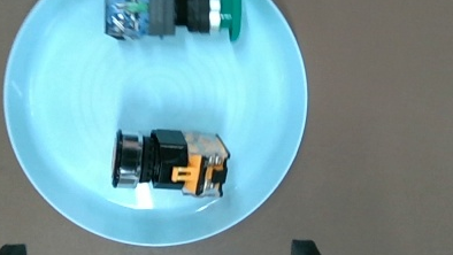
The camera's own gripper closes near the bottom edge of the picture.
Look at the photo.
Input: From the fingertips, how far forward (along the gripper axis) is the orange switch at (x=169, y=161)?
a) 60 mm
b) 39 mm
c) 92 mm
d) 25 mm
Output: c)
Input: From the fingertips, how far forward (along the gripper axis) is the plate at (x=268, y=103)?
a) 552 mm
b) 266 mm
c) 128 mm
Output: c)
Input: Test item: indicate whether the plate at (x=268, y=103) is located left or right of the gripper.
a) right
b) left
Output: a)
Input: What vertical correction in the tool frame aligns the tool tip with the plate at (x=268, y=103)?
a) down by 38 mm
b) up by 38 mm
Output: b)
